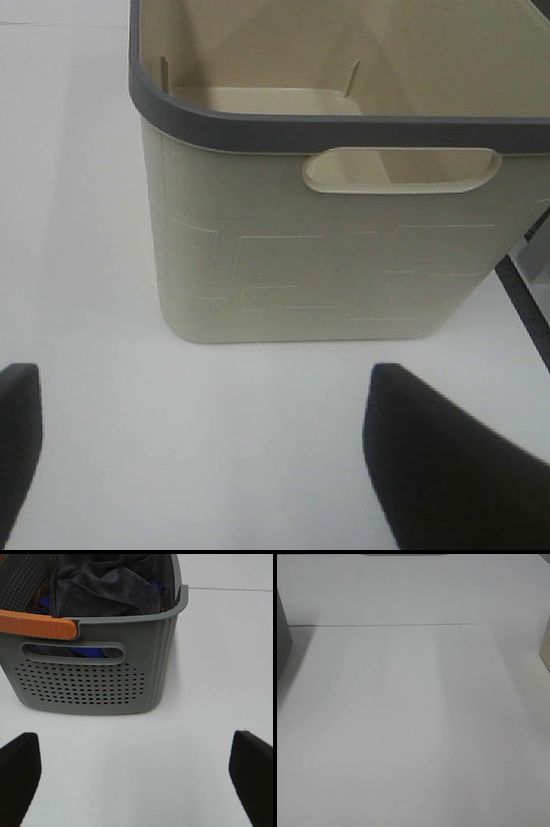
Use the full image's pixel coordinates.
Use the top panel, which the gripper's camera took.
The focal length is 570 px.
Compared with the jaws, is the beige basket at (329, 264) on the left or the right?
right
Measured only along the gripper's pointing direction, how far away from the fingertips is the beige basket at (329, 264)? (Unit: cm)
19.0
